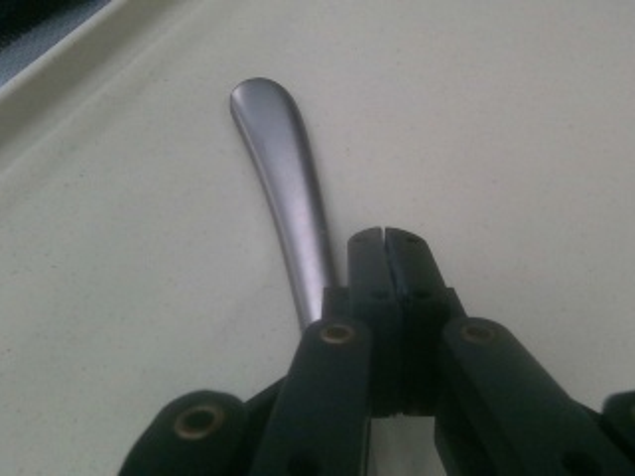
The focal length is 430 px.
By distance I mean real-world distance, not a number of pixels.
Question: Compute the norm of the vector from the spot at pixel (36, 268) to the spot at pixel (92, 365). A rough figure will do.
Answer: 1 inch

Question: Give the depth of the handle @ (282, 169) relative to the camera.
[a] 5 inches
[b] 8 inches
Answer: a

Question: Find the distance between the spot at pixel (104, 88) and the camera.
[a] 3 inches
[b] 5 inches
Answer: b

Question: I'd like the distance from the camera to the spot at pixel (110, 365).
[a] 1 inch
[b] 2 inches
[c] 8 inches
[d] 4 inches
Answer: d

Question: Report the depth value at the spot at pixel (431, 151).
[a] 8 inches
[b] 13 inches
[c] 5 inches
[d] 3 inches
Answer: c

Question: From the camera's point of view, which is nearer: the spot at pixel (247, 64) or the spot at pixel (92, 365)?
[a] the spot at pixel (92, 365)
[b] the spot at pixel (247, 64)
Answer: a

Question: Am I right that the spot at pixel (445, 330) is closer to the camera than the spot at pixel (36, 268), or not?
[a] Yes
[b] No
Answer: a

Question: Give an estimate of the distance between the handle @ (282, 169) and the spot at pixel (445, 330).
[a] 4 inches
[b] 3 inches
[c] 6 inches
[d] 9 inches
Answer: b

